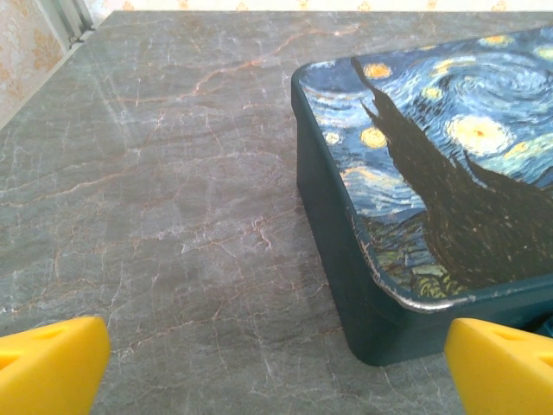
Camera-to-surface at (373,166) range, in cm?
=> 12.3 cm
Camera-to-surface at (200,271) range, in cm?
=> 18.4 cm
Camera-to-surface at (262,52) range, in cm?
=> 32.6 cm
Camera-to-surface at (458,56) range, in cm?
=> 16.3 cm
Camera-to-surface at (378,175) range, in cm?
=> 12.0 cm
Camera-to-surface at (408,296) range, in cm?
=> 9.2 cm
Please report the distance between the lens and the surface at (183,101). (Unit: cm)
=> 28.2 cm
